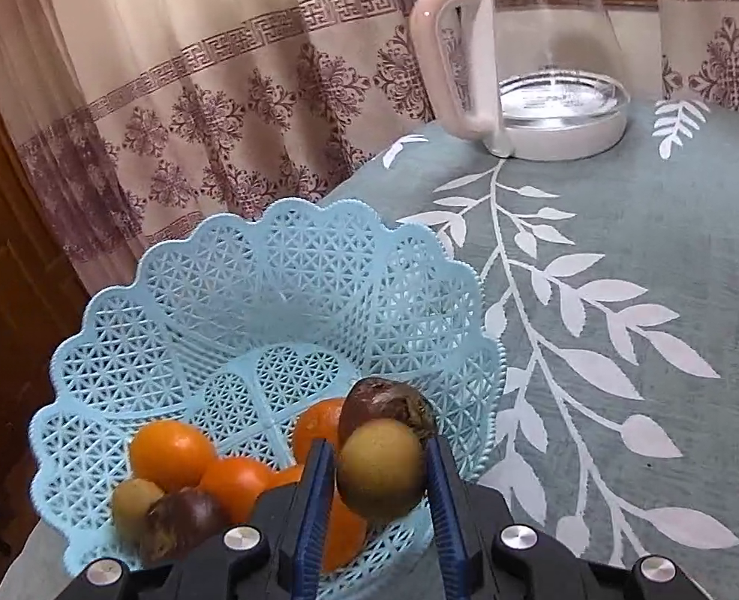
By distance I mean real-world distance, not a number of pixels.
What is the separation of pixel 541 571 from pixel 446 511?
25 mm

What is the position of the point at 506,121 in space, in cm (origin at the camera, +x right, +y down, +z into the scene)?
(11.6, -15.5, 36.4)

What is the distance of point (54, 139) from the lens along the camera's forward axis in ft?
3.496

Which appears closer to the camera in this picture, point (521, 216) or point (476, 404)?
point (476, 404)

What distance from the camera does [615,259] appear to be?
24.2 cm

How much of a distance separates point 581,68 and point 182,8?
0.620m

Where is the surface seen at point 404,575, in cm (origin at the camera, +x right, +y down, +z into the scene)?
(1.3, 10.2, 15.0)

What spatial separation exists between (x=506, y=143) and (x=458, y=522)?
1.165 feet

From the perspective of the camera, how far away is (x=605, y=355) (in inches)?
7.81

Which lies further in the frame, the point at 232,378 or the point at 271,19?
the point at 271,19

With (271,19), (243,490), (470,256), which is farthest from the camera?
(271,19)

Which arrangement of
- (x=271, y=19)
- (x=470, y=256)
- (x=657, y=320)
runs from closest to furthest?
(x=657, y=320)
(x=470, y=256)
(x=271, y=19)

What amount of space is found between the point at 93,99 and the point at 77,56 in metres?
0.128

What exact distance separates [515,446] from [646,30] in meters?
0.524

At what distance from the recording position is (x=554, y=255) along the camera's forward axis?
259 millimetres

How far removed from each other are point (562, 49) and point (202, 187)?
831 millimetres

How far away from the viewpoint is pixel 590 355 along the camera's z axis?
0.661ft

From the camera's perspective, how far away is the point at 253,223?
0.255m

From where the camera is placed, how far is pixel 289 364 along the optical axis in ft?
0.793

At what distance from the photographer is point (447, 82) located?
1.068 ft

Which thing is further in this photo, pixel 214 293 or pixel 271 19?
pixel 271 19

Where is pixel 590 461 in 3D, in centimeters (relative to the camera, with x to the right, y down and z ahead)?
(8.9, 6.4, 16.3)

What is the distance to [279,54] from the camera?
2.069 feet
